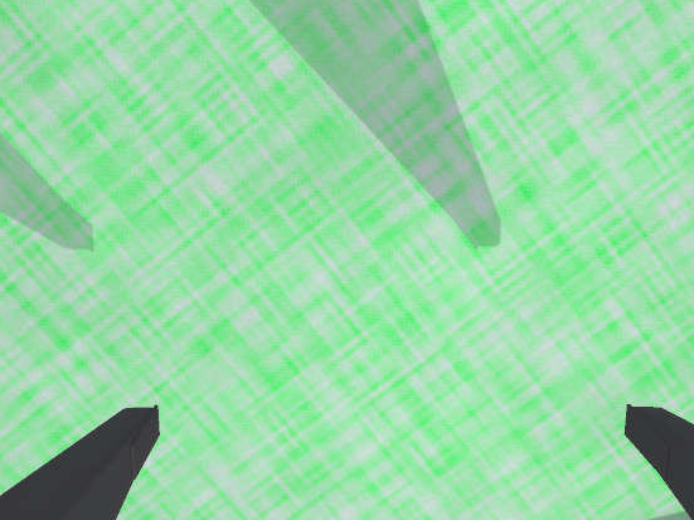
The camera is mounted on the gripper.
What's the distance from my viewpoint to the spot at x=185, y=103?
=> 174 millimeters.
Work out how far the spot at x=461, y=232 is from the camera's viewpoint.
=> 182 millimeters.
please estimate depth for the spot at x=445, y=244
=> 182 millimeters.
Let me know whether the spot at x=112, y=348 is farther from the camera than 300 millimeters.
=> No.
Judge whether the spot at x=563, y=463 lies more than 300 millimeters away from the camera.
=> No.
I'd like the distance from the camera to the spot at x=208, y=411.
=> 189 millimeters.
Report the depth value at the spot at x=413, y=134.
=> 177 millimeters.
